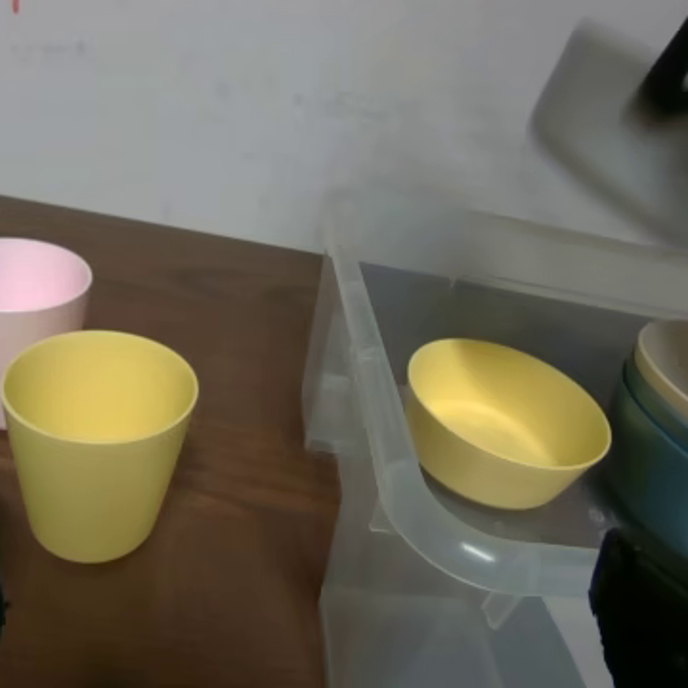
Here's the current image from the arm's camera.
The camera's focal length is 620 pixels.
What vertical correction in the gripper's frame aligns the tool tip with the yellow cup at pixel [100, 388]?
75 millimetres down
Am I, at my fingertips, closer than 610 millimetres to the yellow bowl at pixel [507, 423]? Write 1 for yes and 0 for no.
1
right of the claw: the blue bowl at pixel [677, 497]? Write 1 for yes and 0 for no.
1
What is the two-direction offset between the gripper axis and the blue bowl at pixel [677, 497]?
206 millimetres to the right, 142 millimetres down
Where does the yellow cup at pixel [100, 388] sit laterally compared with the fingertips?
87 millimetres to the left
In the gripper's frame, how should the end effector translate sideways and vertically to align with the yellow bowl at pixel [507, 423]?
146 millimetres to the right, 154 millimetres down
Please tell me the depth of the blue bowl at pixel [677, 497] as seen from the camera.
324 millimetres
